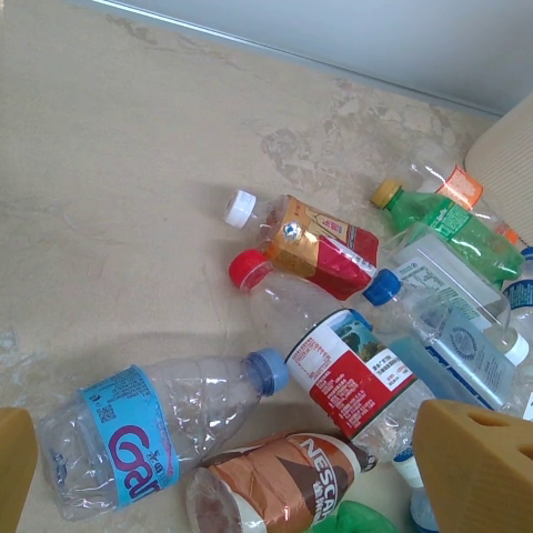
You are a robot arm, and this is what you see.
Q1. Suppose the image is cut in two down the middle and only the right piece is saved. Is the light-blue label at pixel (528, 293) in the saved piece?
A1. yes

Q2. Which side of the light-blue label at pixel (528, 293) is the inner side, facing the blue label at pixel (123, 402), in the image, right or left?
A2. left

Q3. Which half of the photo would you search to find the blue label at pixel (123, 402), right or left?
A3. left

